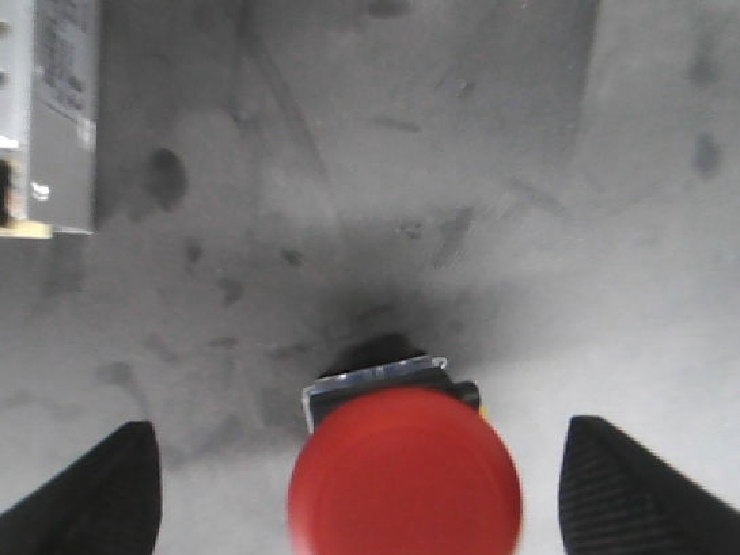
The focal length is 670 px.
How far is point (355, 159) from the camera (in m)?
0.186
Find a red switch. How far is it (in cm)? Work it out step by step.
Position in the image: (405, 498)
Edge pixels: (289, 509), (520, 509)
Apparent size = 520 − 289 = 231 px
Physical size ≈ 3.8 cm
Distance from the camera = focal length × physical size / apparent size = 670 × 3.8 / 231 = 11.0 cm
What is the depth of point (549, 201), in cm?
18.7
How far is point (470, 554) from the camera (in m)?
0.109
